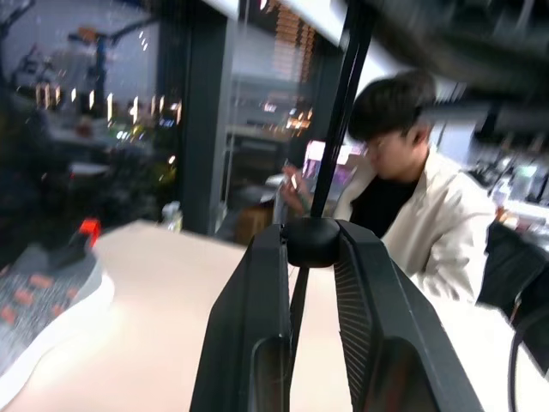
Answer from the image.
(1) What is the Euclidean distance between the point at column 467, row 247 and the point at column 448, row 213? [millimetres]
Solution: About 83 millimeters apart.
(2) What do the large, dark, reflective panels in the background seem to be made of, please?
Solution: They appear to be glass.
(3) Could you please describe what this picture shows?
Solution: A black gripper reaches over a pale tabletop, with a person in a light jacket seated behind it and large dark windows showing lights in the background.
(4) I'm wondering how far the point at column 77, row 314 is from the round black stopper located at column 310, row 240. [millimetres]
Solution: Roughly 427 millimeters in a straight line.
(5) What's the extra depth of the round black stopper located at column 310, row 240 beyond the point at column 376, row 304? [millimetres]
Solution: The round black stopper located at column 310, row 240 sits 31 millimeters further back.
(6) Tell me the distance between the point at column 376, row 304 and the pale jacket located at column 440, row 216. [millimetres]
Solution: It comes to 778 millimeters.
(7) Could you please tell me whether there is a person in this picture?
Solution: Yes, a person with dark hair is on the right side of the picture.
